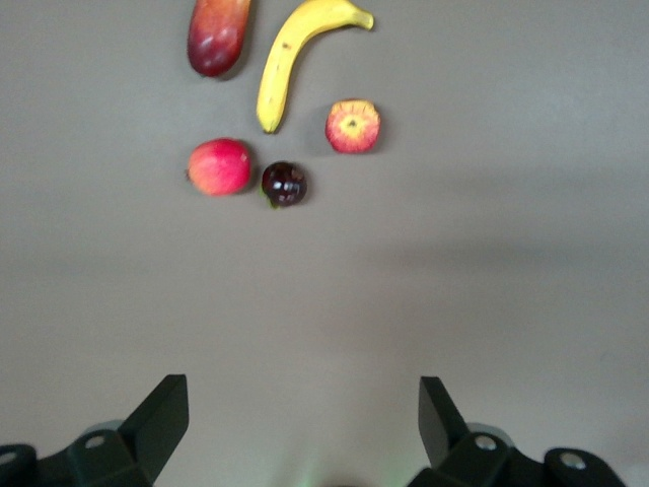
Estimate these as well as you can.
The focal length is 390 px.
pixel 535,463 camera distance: 104 mm
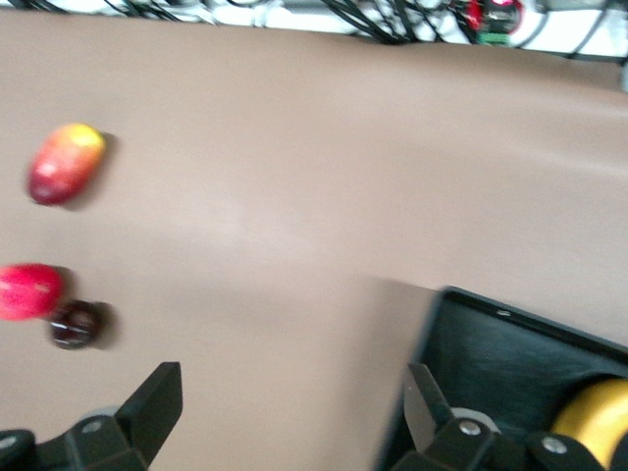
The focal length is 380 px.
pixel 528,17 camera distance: 418 mm
